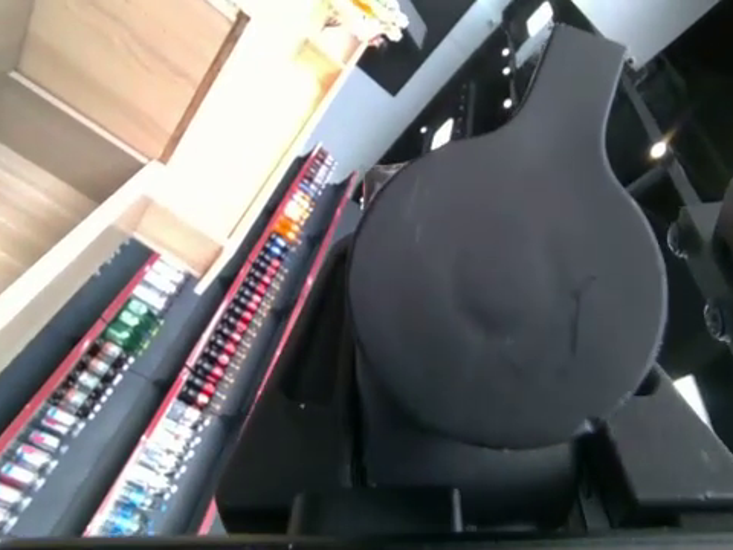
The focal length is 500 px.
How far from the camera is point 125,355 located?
2051mm

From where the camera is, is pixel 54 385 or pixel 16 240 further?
pixel 54 385

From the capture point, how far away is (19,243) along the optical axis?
79.5cm

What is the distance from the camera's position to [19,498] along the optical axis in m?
1.605

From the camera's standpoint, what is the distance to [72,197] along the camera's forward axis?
2.948ft

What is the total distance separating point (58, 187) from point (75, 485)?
1320 mm

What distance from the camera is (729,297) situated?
8.86 inches

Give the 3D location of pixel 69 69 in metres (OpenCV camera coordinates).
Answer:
(-0.459, -0.320, 0.800)

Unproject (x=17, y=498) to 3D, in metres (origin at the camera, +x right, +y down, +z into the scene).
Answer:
(-1.071, 0.690, 1.601)

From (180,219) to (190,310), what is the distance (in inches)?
63.25

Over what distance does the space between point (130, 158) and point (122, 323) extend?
1429 millimetres

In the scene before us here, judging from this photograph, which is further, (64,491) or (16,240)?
(64,491)

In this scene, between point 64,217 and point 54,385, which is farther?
point 54,385

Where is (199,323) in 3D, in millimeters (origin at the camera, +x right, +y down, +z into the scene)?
(-793, 230, 2448)

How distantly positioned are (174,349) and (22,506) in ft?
2.645

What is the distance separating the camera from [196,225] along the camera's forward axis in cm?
95.8

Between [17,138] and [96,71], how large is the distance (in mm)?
202

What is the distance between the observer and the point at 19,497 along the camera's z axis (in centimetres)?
160.6

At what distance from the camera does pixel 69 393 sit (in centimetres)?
183.1

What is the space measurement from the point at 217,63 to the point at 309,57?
3.284 feet

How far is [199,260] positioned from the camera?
0.998 meters
